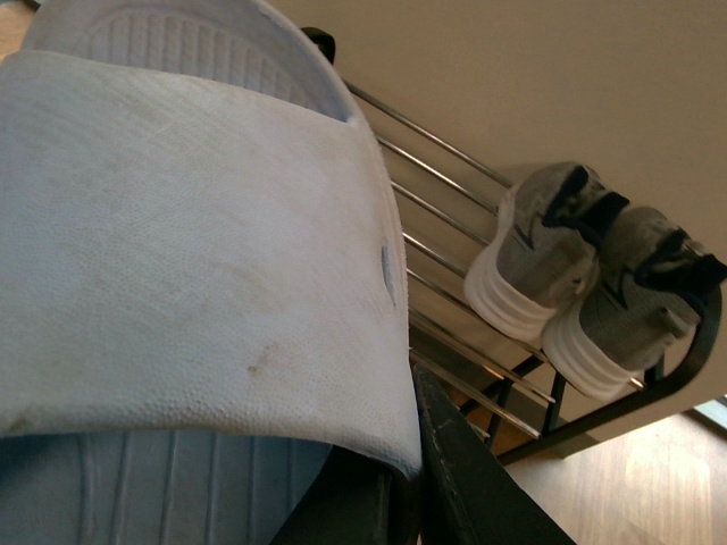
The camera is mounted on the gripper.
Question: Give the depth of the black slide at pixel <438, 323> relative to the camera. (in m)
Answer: I can't tell, because I don't see any black slide.

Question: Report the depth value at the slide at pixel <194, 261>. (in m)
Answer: Close to 0.060 m.

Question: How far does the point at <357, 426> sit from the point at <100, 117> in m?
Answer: About 0.059 m.

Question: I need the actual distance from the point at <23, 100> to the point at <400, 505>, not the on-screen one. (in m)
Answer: approx 0.086 m

